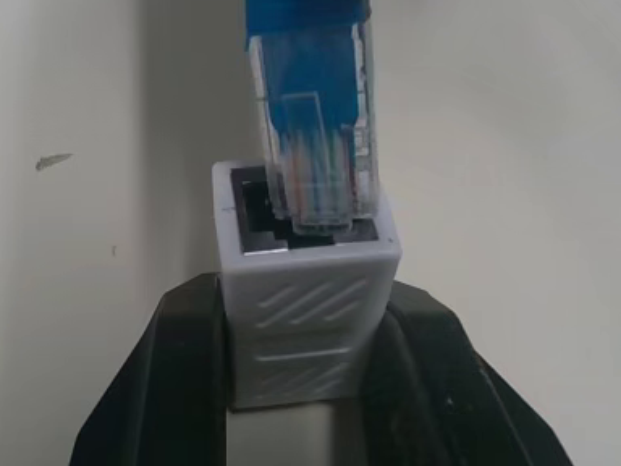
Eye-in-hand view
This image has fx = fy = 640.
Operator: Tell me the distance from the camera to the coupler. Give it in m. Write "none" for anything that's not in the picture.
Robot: 0.073 m
